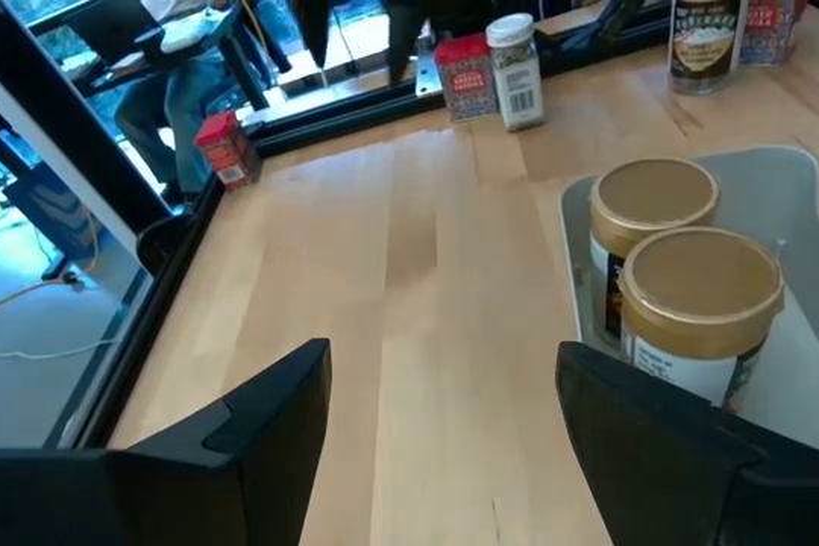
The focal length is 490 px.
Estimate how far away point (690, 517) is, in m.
0.064
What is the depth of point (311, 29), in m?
0.370
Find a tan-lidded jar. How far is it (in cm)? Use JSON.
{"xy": [701, 275], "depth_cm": 20.5}
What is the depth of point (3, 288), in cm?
266.1
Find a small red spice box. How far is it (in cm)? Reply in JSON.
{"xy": [461, 55], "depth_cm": 53.4}
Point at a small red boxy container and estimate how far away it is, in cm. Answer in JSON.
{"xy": [222, 141], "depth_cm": 60.6}
